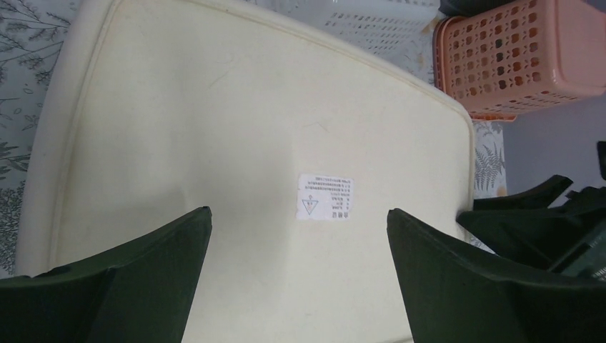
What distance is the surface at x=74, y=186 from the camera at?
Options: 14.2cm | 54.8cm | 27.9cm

14.2cm

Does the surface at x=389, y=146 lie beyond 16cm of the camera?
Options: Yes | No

Yes

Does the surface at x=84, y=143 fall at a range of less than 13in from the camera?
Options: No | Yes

Yes

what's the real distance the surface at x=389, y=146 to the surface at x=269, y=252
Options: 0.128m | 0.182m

0.128m

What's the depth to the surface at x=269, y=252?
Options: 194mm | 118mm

194mm

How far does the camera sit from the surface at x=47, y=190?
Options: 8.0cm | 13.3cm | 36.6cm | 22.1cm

13.3cm

